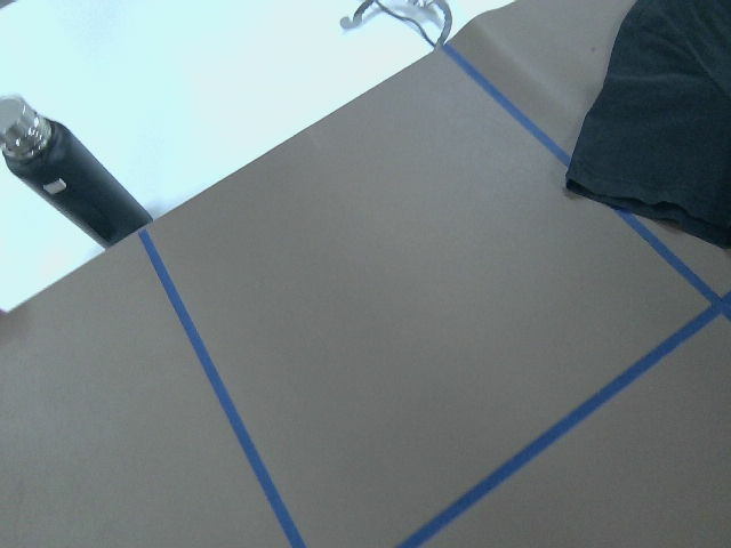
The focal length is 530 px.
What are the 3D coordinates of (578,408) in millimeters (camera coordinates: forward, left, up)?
(437, -175, -108)

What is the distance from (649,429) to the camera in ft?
1.387

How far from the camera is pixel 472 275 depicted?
499mm

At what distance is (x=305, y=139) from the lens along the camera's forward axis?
0.594 metres

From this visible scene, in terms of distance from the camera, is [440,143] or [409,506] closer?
[409,506]

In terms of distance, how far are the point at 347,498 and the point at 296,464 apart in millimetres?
52

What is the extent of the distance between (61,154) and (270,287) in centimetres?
25.5

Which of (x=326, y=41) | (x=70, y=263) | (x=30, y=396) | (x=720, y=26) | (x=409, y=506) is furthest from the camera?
(x=326, y=41)

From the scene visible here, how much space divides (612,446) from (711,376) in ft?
0.334

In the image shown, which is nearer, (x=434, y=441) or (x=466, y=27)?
(x=434, y=441)

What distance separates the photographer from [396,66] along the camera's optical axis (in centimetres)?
75.6

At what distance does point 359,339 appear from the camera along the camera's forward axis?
48.9cm

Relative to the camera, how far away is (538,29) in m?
0.611

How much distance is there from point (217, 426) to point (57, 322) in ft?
0.699

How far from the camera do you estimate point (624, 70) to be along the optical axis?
22.29 inches

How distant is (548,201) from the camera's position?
1.703ft

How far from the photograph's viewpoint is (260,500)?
443 mm

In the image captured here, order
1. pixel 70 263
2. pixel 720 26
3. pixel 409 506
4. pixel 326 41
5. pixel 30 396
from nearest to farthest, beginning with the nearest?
1. pixel 409 506
2. pixel 30 396
3. pixel 720 26
4. pixel 70 263
5. pixel 326 41

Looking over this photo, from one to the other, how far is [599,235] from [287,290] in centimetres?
30.1

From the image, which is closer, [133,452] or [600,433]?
[600,433]

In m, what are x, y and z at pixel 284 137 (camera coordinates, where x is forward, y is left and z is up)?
(0.731, 0.112, 0.192)

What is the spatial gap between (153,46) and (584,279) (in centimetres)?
74.2

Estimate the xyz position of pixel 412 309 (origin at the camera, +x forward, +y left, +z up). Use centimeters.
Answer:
(49.3, -4.3, -3.0)
